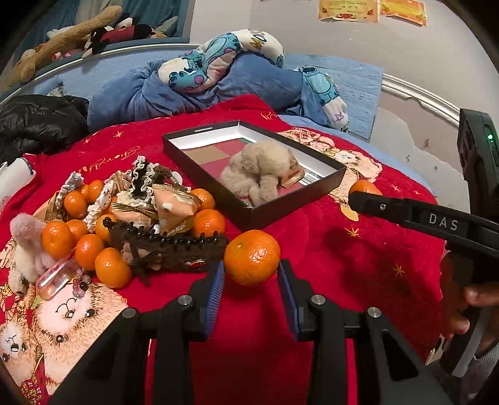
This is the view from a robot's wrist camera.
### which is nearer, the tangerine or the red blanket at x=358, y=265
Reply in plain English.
Looks like the tangerine.

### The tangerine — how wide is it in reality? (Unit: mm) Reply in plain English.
I'd estimate 38 mm.

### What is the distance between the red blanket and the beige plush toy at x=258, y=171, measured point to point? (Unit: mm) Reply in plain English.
165 mm or so.

